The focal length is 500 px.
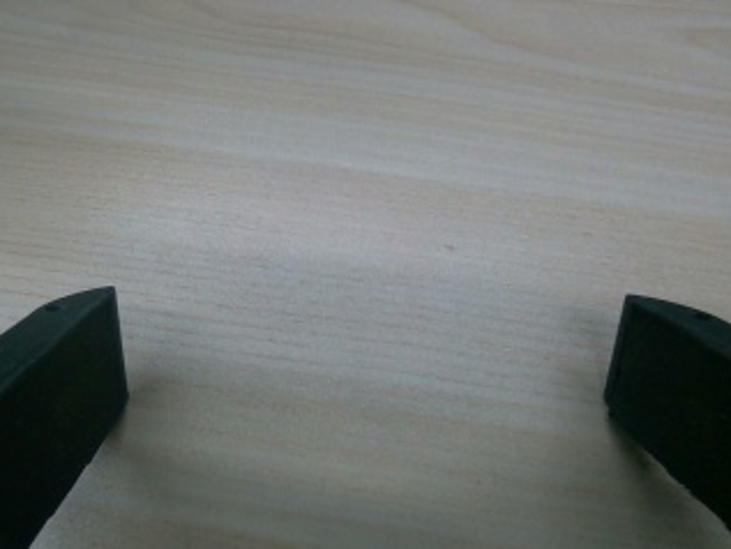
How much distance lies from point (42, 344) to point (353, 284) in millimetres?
92

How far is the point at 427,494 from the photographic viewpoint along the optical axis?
0.406 feet

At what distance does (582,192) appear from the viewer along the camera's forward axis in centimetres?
17.4

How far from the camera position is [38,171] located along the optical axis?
0.156m

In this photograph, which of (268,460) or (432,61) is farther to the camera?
(432,61)

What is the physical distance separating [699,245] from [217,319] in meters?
0.152

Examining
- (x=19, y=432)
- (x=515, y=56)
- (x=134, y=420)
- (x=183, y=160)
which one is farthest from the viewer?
(x=515, y=56)

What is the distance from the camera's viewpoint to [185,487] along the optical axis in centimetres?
11.8

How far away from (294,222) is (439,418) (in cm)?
7.2

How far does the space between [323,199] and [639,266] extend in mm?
100

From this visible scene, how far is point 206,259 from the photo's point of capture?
0.147 metres

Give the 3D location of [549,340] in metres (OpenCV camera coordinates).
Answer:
(0.052, 0.019, 0.147)

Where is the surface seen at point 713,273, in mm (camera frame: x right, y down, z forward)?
(106, 0, 164)

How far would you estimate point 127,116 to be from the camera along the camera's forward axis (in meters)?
0.171

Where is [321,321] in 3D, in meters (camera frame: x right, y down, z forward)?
(-0.013, 0.013, 0.142)

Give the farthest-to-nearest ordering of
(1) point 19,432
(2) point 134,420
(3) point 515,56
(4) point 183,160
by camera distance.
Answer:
(3) point 515,56 > (4) point 183,160 > (2) point 134,420 > (1) point 19,432

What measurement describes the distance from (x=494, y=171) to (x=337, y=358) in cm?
8.6

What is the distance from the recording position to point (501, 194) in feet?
0.558

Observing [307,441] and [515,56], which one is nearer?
[307,441]

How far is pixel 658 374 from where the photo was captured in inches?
3.65

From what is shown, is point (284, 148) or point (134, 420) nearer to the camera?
point (134, 420)

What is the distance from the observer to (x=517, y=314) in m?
0.149

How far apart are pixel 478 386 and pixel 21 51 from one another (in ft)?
0.672
